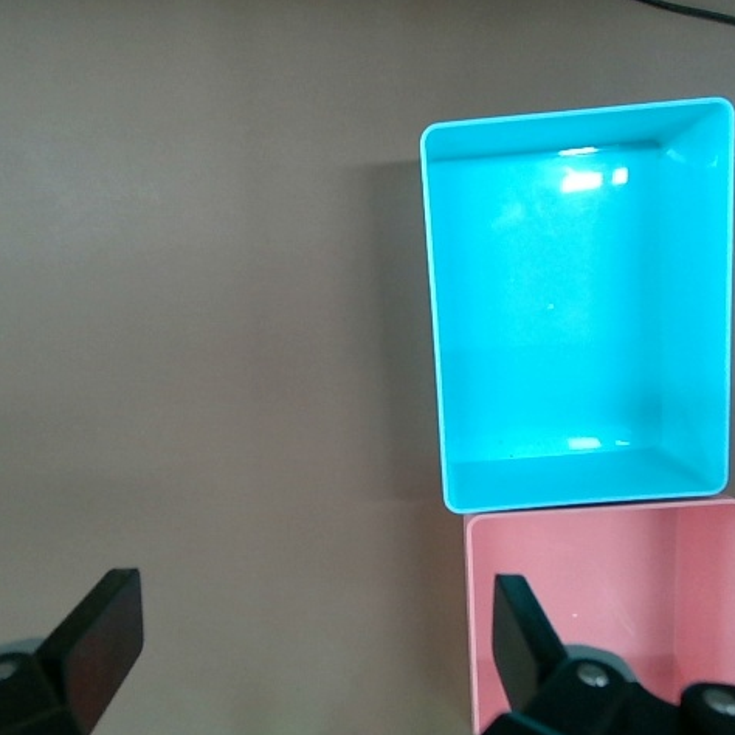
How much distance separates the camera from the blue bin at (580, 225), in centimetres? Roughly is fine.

~57 cm.

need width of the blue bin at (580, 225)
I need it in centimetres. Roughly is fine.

~25 cm.

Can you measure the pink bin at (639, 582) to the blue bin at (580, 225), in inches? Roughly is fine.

~15 in.

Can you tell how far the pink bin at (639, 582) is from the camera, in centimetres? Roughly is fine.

~63 cm.

